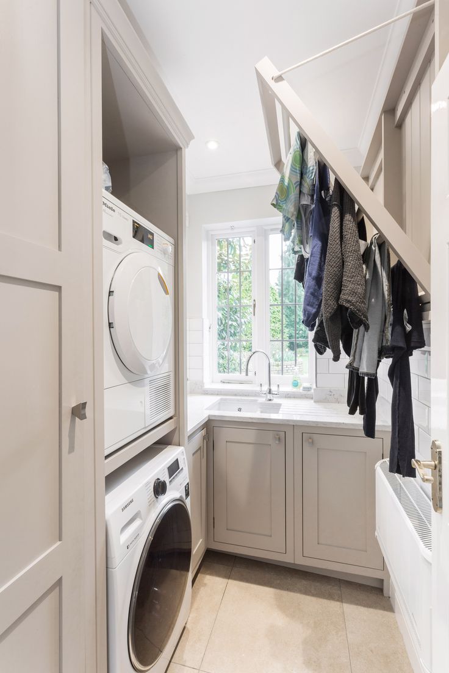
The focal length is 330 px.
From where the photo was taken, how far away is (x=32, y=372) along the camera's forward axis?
0.71 meters

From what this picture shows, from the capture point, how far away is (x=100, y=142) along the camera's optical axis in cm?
93

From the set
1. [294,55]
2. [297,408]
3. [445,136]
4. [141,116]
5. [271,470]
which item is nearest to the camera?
[445,136]

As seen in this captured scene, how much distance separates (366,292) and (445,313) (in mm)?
390

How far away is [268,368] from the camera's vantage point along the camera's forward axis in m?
2.79

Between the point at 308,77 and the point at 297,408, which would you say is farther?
the point at 297,408

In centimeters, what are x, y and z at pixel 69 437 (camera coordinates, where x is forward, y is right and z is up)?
(81, -38, -24)

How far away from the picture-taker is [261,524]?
192 centimetres

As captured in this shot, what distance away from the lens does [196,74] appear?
162cm

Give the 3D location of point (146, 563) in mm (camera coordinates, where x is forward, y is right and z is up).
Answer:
(1066, -248, -726)

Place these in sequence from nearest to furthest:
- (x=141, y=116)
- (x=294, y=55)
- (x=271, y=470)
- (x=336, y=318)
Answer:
(x=336, y=318)
(x=141, y=116)
(x=294, y=55)
(x=271, y=470)

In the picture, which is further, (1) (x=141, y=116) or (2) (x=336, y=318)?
(1) (x=141, y=116)

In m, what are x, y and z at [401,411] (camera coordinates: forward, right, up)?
(1.10, 0.58, -0.25)

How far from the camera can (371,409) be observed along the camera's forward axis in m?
1.29

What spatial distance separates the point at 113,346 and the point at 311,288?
65 centimetres

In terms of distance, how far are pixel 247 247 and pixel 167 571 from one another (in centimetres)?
247

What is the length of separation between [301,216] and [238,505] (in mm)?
1622

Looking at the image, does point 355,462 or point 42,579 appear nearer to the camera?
point 42,579

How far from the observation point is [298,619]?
1604 mm

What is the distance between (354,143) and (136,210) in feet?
5.37

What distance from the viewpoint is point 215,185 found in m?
2.80

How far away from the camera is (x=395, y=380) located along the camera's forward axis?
3.67 feet

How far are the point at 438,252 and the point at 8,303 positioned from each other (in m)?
0.93
